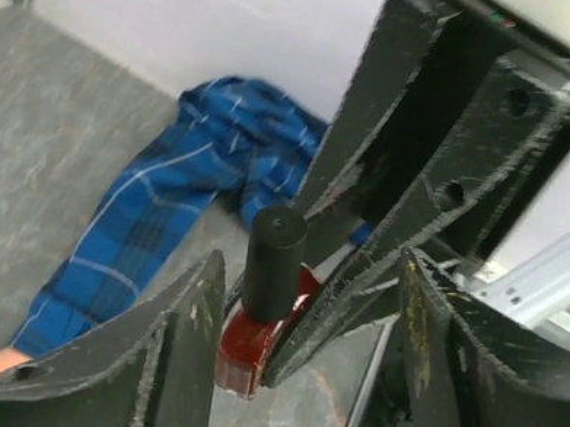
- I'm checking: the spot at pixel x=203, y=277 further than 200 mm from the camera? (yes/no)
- no
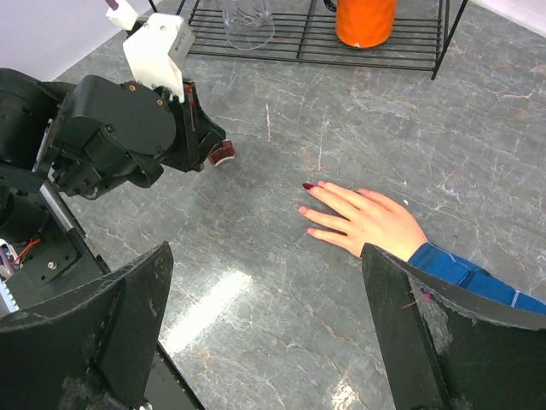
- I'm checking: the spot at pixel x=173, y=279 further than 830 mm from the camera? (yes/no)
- no
